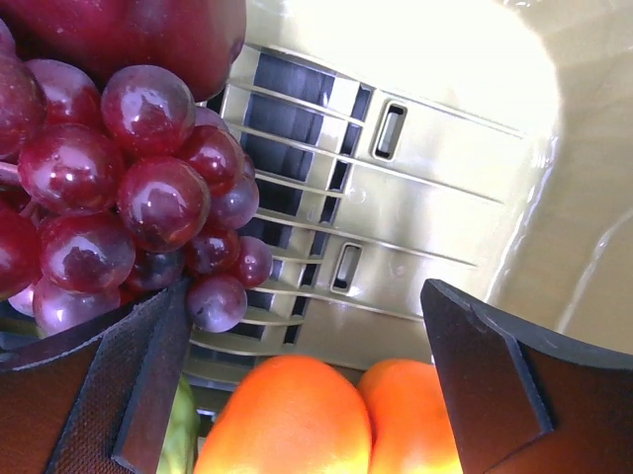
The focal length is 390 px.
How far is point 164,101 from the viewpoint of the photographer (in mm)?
90

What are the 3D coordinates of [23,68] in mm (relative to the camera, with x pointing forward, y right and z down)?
(81, -62, -36)

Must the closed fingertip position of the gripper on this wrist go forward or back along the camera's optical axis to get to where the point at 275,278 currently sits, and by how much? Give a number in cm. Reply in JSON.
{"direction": "forward", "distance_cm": 2.9}

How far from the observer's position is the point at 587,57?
6.13 inches

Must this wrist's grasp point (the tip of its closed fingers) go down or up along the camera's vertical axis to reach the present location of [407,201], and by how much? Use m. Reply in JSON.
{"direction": "up", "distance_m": 0.035}

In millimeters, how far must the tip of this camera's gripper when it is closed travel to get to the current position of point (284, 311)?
39

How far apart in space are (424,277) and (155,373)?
125mm

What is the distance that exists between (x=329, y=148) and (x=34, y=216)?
0.350 feet

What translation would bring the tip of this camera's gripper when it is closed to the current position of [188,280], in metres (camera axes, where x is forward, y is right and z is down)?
(-0.019, -0.040, -0.004)

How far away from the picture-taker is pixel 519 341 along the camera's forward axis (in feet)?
0.274

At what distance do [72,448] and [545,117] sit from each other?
200 millimetres

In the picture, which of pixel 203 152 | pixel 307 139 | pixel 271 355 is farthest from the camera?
pixel 271 355

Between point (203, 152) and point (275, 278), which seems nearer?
point (203, 152)

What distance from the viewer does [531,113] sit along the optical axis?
16.9cm

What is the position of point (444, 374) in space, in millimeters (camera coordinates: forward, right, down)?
(125, 41, 44)

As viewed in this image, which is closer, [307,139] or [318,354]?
[307,139]

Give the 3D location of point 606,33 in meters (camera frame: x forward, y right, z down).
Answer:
(0.149, 0.112, -0.080)

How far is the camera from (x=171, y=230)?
94 millimetres

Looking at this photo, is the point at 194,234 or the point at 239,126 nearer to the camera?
the point at 194,234

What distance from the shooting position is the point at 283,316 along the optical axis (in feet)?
0.600

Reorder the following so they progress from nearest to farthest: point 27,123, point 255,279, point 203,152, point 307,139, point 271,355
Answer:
point 27,123, point 203,152, point 255,279, point 307,139, point 271,355

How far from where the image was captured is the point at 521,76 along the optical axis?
164 mm

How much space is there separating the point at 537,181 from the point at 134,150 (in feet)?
0.547

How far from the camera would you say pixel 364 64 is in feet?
0.510

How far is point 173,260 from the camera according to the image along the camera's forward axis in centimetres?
11.7

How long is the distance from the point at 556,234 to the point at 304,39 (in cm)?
13.3
